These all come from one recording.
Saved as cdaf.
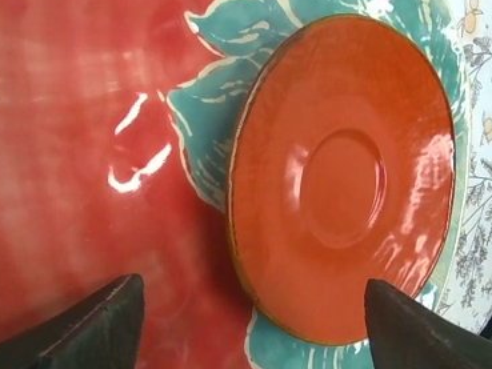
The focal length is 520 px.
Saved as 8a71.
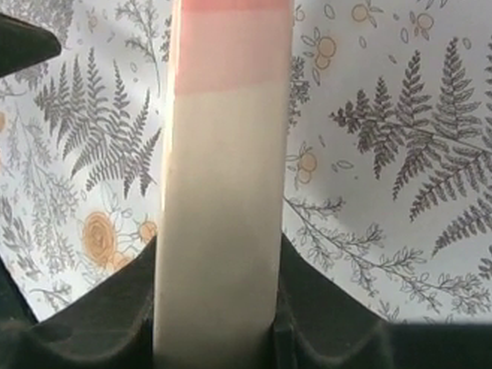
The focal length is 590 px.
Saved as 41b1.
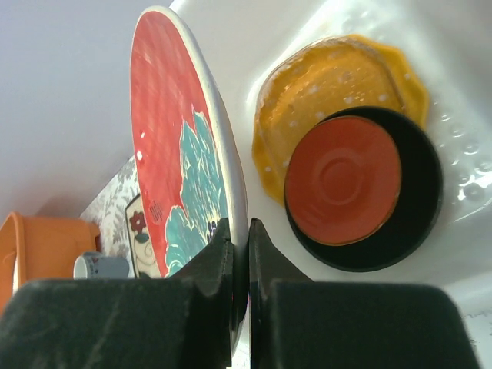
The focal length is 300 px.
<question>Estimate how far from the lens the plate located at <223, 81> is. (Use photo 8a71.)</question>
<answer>about 0.075 m</answer>
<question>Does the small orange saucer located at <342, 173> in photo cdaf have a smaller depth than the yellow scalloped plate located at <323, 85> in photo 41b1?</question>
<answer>yes</answer>
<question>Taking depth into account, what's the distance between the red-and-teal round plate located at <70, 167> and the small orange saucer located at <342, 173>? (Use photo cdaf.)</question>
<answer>about 0.097 m</answer>
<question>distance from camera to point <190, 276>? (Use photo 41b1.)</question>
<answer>about 0.080 m</answer>
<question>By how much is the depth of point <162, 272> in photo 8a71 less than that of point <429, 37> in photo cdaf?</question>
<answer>0.136 m</answer>
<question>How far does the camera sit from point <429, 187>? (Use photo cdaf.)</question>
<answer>about 0.216 m</answer>
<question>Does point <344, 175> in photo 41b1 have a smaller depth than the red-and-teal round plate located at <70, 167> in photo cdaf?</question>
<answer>no</answer>
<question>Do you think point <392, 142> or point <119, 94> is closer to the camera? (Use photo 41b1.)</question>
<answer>point <392, 142></answer>
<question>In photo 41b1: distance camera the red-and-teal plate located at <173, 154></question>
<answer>about 0.221 m</answer>
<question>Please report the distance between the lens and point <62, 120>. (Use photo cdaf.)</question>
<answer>about 0.135 m</answer>
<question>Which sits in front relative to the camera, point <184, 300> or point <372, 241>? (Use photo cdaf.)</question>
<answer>point <184, 300></answer>
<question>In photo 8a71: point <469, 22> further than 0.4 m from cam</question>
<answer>no</answer>
